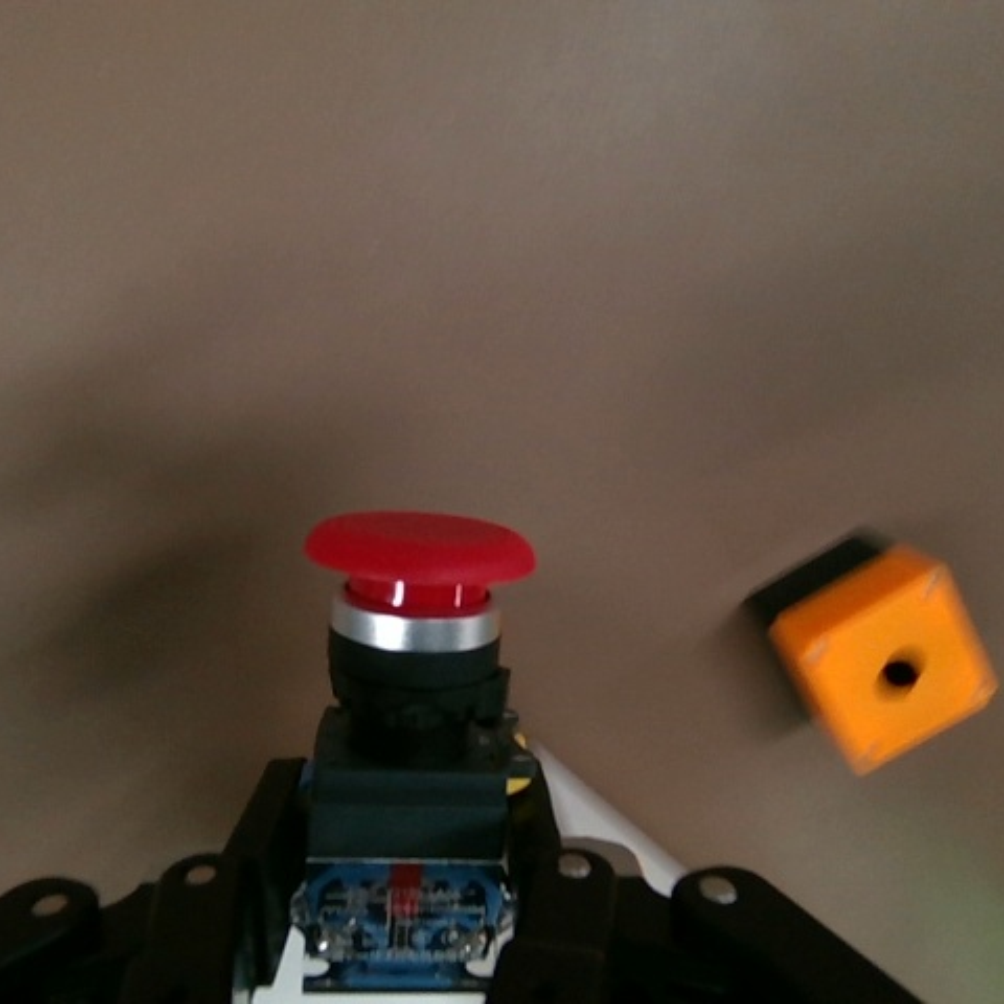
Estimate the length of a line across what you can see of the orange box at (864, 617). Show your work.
Physical size ≈ 9.9 cm
Edges: (826, 551), (932, 736)
Apparent size = √((932 − 826)² + (736 − 551)²) = 213 px
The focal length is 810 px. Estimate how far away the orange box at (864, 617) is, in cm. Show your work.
Depth = focal length × physical size ÷ apparent size = 810 × 9.9 ÷ 213 = 37.6 cm
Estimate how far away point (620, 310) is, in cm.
37.6
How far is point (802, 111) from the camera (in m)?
0.359
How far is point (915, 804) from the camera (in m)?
0.471
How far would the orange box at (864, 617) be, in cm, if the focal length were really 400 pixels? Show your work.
Depth = focal length × physical size ÷ apparent size = 400 × 9.9 ÷ 213 = 18.6 cm
